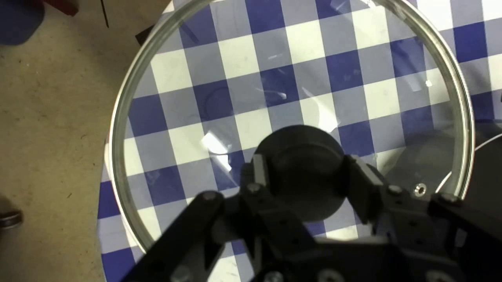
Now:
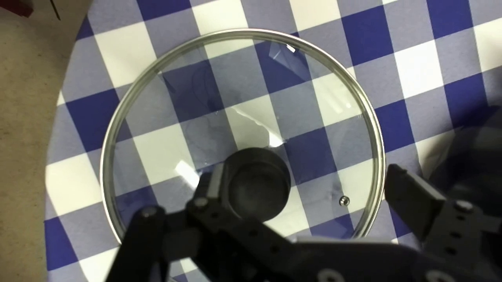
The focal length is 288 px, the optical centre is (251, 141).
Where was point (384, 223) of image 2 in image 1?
[347, 211]
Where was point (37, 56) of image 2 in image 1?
[77, 51]
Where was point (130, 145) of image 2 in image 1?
[165, 134]
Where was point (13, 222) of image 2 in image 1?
[42, 195]
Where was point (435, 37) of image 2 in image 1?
[395, 75]
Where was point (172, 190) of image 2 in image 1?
[192, 170]
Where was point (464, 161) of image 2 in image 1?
[405, 169]
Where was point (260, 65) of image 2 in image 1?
[263, 86]
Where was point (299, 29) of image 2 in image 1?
[293, 62]
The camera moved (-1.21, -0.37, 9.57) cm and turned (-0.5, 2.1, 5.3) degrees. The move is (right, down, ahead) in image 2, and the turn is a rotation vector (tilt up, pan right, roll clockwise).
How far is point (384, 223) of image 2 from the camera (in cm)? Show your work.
Match in image 1: (347, 211)
Lens distortion: small
With the camera's turn undone = (347, 211) rotated by (0.5, -2.1, -5.3) degrees = (341, 199)
Parallax in x = 341 − 384 = -43 px
Pixels from centre = 341 − 251 = 90 px
Depth = (focal length × move right − pixels from centre × move ahead) / parallax = (288 × (-1.21) − 90 × 9.57) / (-43) = (-348.48 − 861.3) / (-43) = -1209.78 / (-43) = 28.1 cm
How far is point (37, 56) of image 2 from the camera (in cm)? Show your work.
Match in image 1: (77, 51)
Lens distortion: small
With the camera's turn undone = (77, 51) rotated by (0.5, -2.1, -5.3) degrees = (54, 63)
Parallax in x = 54 − 37 = 17 px
Pixels from centre = 54 − 251 = -197 px
Depth = (focal length × move right − pixels from centre × move ahead) / parallax = (288 × (-1.21) − (-197) × 9.57) / 17 = (-348.48 − (-1885.29)) / 17 = 1536.81 / 17 = 90.4 cm
